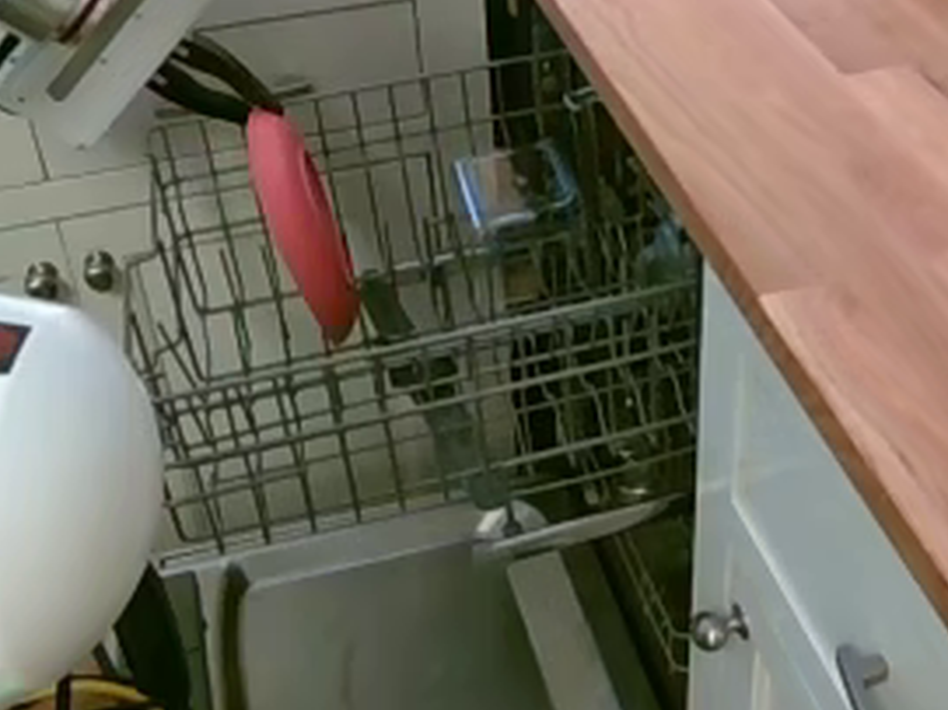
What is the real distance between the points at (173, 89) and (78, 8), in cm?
9.9
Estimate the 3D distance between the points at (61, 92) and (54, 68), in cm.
2.0
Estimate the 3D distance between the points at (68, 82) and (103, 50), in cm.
3.7
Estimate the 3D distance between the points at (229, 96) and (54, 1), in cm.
15.2
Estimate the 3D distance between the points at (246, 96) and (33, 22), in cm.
16.6
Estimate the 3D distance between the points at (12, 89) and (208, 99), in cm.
13.8
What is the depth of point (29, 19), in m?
0.95
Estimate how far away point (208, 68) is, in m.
1.03
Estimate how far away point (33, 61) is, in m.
0.99
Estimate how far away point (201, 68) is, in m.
1.03
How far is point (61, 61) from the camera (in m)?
1.00
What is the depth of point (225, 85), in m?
1.05
